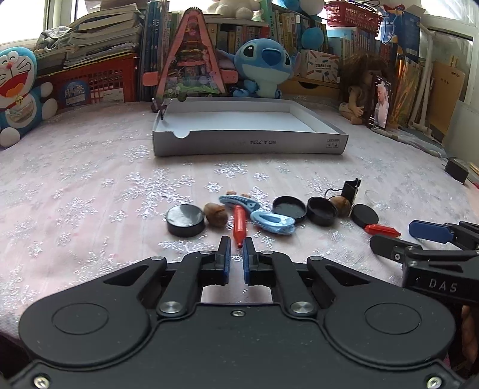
- Where would you grab the binder clip, its left or right side, to pull it in toward the middle of the image?
- left
- If this photo were mirrored horizontally, which would appear on the right, the brown nut at (x=215, y=214) or the binder clip?
- the brown nut
